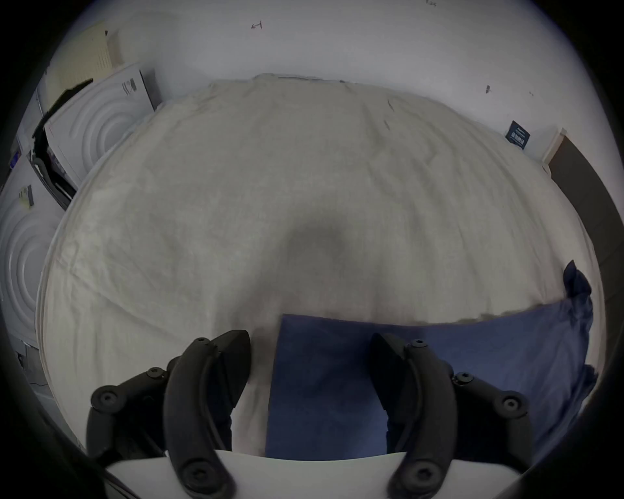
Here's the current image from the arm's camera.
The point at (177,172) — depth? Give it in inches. 6.9 in
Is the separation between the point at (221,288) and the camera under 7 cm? no
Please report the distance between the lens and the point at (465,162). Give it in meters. 0.200 m
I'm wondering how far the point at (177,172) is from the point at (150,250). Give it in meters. 0.109 m
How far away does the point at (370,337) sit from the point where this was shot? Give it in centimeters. 10.2 cm
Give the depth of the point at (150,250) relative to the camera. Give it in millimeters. 126 mm
